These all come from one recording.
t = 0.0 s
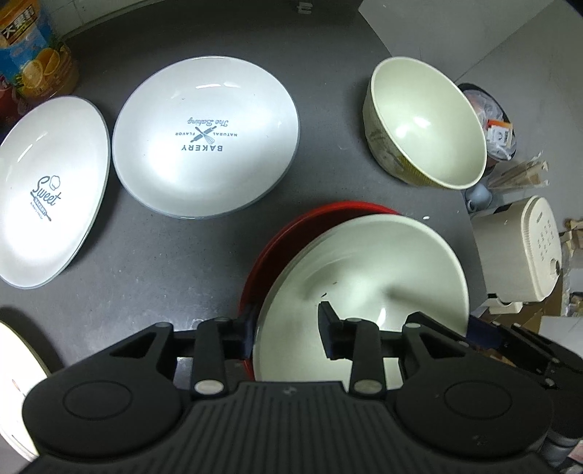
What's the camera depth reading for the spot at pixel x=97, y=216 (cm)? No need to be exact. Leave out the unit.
20
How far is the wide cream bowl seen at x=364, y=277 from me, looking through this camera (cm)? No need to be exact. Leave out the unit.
19
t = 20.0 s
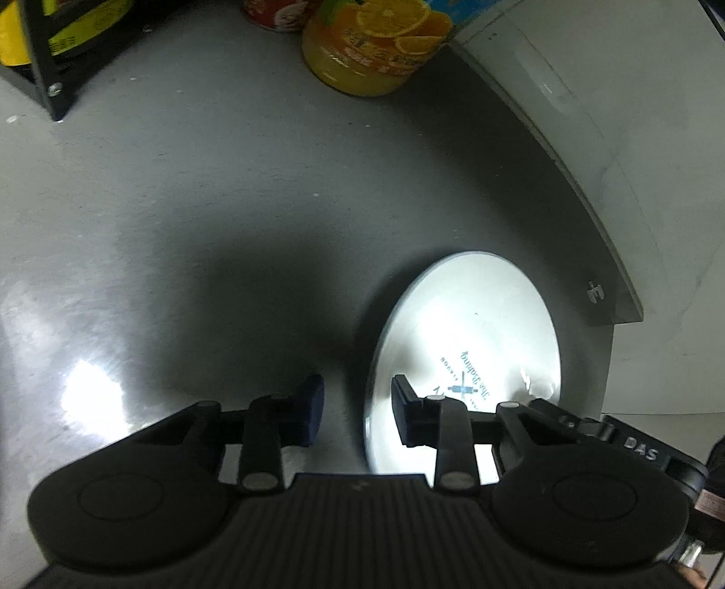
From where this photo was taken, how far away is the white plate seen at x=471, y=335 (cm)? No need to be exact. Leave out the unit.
21
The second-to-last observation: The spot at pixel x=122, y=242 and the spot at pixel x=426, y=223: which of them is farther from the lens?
spot at pixel x=426, y=223
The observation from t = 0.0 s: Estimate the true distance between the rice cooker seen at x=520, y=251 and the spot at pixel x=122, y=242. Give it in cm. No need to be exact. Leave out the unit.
56
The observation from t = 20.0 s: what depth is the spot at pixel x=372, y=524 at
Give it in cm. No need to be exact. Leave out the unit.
5
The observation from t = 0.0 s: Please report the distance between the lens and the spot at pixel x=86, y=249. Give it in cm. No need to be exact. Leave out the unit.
20
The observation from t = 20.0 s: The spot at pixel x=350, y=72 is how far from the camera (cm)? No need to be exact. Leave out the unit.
17
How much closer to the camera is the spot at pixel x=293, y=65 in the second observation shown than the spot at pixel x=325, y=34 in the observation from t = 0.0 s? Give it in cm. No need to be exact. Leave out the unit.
10
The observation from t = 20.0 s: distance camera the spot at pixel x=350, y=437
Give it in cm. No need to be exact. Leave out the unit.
17
